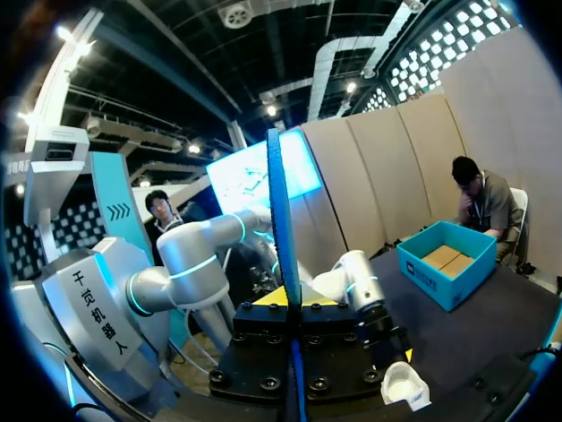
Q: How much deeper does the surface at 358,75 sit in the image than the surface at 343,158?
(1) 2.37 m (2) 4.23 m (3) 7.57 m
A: 1
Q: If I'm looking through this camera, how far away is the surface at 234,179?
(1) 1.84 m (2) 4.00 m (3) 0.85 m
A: 1
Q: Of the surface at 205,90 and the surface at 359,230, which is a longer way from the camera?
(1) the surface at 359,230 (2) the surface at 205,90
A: 2
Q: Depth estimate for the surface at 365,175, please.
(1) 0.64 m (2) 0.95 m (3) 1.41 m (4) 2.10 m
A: 4
